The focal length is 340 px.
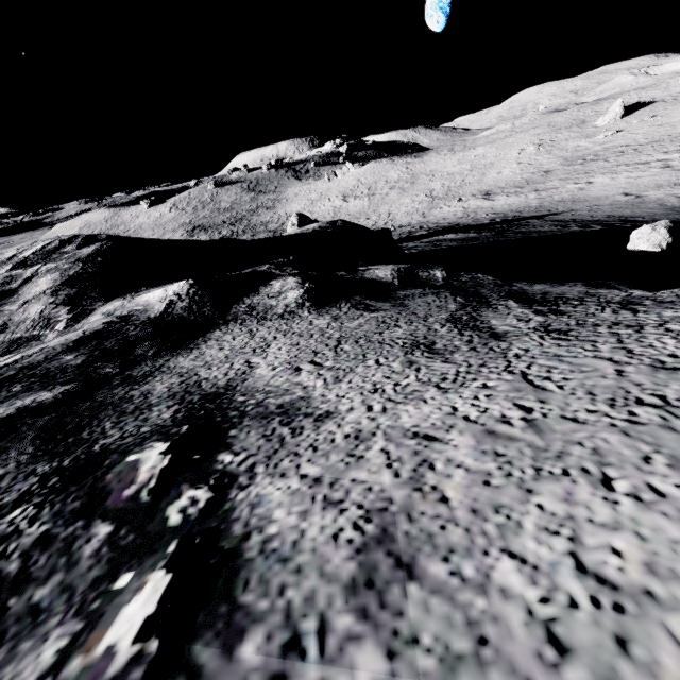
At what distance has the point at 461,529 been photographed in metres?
0.79

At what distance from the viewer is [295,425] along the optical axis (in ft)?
4.43

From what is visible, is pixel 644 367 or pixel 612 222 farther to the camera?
pixel 612 222

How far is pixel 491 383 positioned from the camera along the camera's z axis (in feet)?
4.41

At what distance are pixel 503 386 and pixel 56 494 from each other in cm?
166

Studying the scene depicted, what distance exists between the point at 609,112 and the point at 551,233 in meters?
48.4

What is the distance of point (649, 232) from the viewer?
617 centimetres

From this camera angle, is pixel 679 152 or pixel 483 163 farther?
pixel 483 163

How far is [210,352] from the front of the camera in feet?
7.55

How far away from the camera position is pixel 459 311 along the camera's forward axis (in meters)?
2.26

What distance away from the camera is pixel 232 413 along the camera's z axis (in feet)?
4.91

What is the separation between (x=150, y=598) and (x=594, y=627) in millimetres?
905

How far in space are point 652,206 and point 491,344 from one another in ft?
77.1

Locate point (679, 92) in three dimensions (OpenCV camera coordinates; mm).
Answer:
(43338, -31537, 43406)

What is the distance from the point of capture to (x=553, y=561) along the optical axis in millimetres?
681

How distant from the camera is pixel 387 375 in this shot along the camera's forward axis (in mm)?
1574

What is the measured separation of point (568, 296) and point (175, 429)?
7.87 feet

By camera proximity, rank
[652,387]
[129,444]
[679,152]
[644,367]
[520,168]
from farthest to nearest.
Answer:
[520,168], [679,152], [129,444], [644,367], [652,387]

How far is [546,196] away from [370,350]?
34648 mm

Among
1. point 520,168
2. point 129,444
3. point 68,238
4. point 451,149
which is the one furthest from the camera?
point 451,149

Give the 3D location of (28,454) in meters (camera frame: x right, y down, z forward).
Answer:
(-1.35, 0.50, 1.48)

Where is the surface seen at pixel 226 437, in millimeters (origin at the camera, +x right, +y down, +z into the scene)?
(-442, 380, 1329)

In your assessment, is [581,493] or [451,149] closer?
[581,493]
